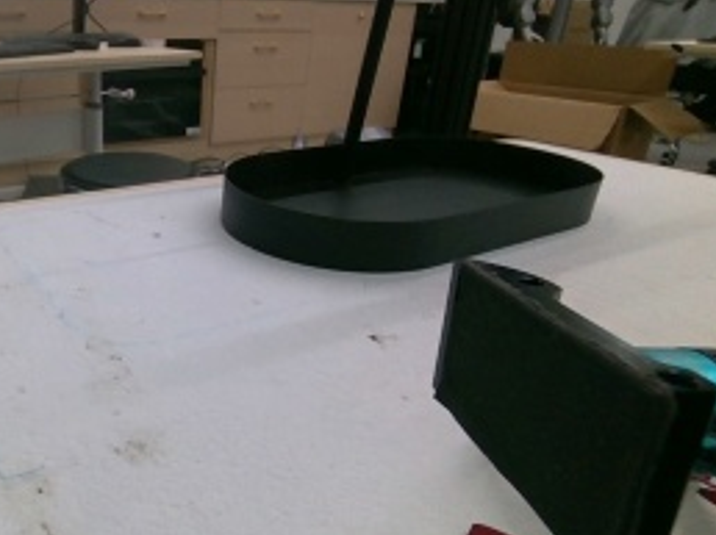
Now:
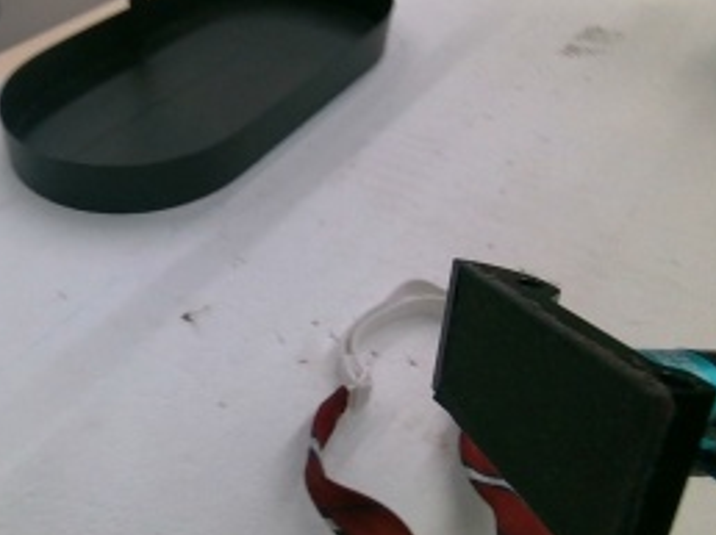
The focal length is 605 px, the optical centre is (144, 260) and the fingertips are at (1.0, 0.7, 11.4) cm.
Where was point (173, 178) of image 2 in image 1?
[372, 242]
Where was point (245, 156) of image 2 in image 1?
[439, 254]
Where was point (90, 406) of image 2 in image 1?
[273, 371]
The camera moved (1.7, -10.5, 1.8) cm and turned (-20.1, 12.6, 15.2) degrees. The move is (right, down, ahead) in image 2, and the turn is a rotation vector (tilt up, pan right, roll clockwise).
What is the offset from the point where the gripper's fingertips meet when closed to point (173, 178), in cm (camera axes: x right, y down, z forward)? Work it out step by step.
Match in image 1: (372, 242)
Lens distortion: small
With the camera's turn undone = (372, 242) rotated by (20.1, -12.6, -15.2) degrees = (201, -19)
Parallax in y = -19 − 178 = -197 px
Pixels from centre = -19 − 260 = -279 px
Depth = (focal length × move down − pixels from centre × move ahead) ÷ parallax = (605 × (-10.5) − (-279) × 1.8) ÷ (-197) = (-6352.5 − (-502.2)) ÷ (-197) = -5850.3 ÷ (-197) = 29.7 cm
Right of the camera = (x − centre x) × depth ÷ focal length = (173 − 144) × 29.7 ÷ 605 = 1.4 cm
Down from the camera = (y − centre y) × depth ÷ focal length = (178 − 260) × 29.7 ÷ 605 = -4.0 cm
From the fingertips = (right, down, depth) − fingertips = (1.4, -4.0, 29.7) − (1.0, 0.7, 11.4) = (0.4, -4.7, 18.3) cm
Between the fingers? no
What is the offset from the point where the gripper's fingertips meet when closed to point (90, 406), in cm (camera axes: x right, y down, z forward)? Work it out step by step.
Match in image 1: (273, 371)
Lens distortion: small
With the camera's turn undone = (273, 371) rotated by (20.1, -12.6, -15.2) degrees = (134, 138)
Parallax in y = 138 − 406 = -268 px
Pixels from centre = 138 − 260 = -122 px
Depth = (focal length × move down − pixels from centre × move ahead) ÷ parallax = (605 × (-10.5) − (-122) × 1.8) ÷ (-268) = (-6352.5 − (-219.6)) ÷ (-268) = -6132.9 ÷ (-268) = 22.9 cm
Right of the camera = (x − centre x) × depth ÷ focal length = (90 − 144) × 22.9 ÷ 605 = -2.0 cm
Down from the camera = (y − centre y) × depth ÷ focal length = (406 − 260) × 22.9 ÷ 605 = 5.5 cm
From the fingertips = (right, down, depth) − fingertips = (-2.0, 5.5, 22.9) − (1.0, 0.7, 11.4) = (-3.0, 4.8, 11.5) cm
Between the fingers? no
